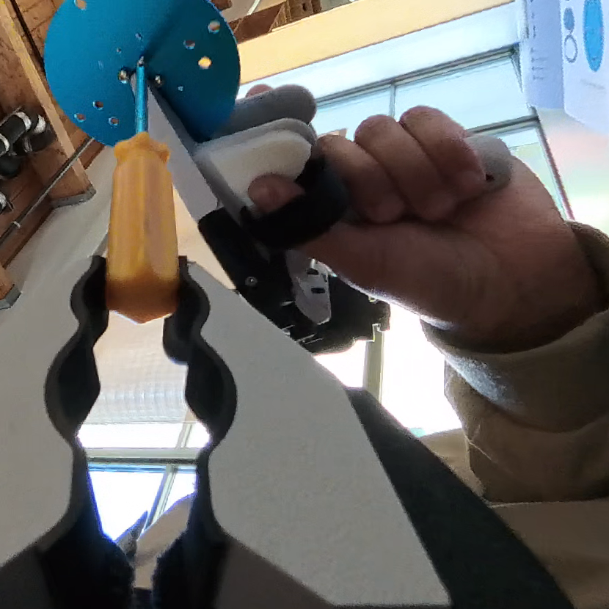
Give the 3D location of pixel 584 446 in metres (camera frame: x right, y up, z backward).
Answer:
(0.121, -0.068, -0.319)

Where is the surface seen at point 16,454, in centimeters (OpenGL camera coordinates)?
(-4.0, -2.1, -7.3)

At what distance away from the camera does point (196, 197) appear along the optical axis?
25.3 centimetres

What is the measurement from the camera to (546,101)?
47.1cm

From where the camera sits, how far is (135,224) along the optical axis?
0.128 m

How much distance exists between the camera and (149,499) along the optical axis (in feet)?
8.600

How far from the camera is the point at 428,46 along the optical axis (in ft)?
15.666

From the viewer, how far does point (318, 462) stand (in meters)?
0.083

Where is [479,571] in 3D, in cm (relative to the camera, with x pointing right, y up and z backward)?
(1.8, -3.1, -7.3)

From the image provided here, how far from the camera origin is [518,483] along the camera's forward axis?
33.9cm

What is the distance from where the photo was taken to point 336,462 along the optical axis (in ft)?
0.275

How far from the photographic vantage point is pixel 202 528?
0.070 m
